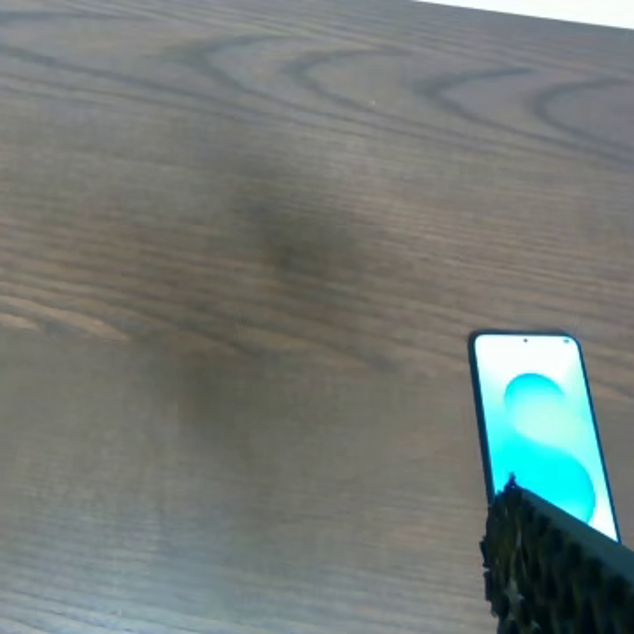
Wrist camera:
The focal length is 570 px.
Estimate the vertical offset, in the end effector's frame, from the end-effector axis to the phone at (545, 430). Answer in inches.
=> Down: 6.0 inches
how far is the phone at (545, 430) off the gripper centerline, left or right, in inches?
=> Right: 7.7 inches
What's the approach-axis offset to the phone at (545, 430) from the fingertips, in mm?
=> 225 millimetres
